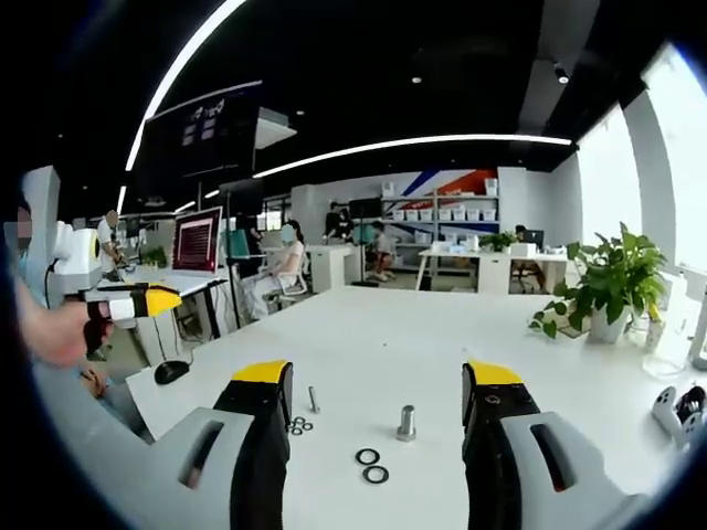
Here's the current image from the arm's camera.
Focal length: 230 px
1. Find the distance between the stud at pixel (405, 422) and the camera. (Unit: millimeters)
about 258 millimeters
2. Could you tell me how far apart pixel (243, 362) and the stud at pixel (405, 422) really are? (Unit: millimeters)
about 416 millimeters
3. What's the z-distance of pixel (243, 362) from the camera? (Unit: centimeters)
about 47.3 centimeters
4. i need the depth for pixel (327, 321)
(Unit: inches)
about 30.1 inches
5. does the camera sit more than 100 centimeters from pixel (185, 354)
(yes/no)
no
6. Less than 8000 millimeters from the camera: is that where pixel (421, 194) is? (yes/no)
yes
